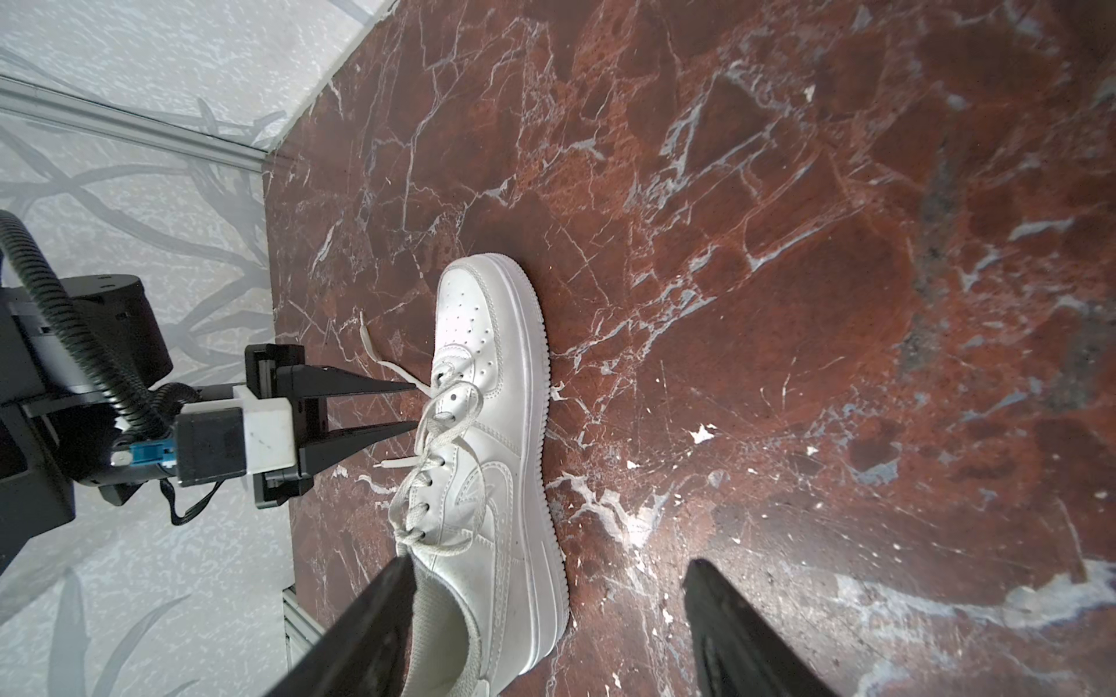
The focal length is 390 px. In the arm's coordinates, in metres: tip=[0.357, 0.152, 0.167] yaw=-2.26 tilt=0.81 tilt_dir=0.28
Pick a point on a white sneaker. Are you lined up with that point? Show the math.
White sneaker: pixel (471, 514)
Where the gripper would land if it went straight down: (730, 440)
Offset right in the image ≈ -0.126 m
Offset up in the image ≈ -0.048 m
Image right, in the arm's axes = (cos(yaw), sin(yaw)) = (cos(-2.26), sin(-2.26)) = (-0.636, -0.772)
Image up, in the arm's axes = (-sin(yaw), cos(yaw)) = (0.772, -0.636)
Move = offset right × image right + offset up × image up = -0.126 × (-0.636, -0.772) + (-0.048) × (0.772, -0.636) = (0.043, 0.128) m
New position = tip + move = (0.357, 0.152) + (0.043, 0.128) = (0.400, 0.280) m
Length of the move = √(0.043² + 0.128²) = 0.135 m
Lined up (within 0.02 m)? 0.135 ≥ 0.02, so no
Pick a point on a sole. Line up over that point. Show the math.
Sole: pixel (548, 591)
Where the gripper would land if it went straight down: (730, 440)
Offset right in the image ≈ -0.110 m
Offset up in the image ≈ -0.113 m
Image right, in the arm's axes = (cos(yaw), sin(yaw)) = (cos(-2.26), sin(-2.26)) = (-0.636, -0.772)
Image up, in the arm's axes = (-sin(yaw), cos(yaw)) = (0.772, -0.636)
Move = offset right × image right + offset up × image up = -0.110 × (-0.636, -0.772) + (-0.113) × (0.772, -0.636) = (-0.017, 0.157) m
New position = tip + move = (0.357, 0.152) + (-0.017, 0.157) = (0.340, 0.309) m
Length of the move = √((-0.017)² + 0.157²) = 0.158 m
Lined up already (within 0.02 m)? 0.158 ≥ 0.02, so no
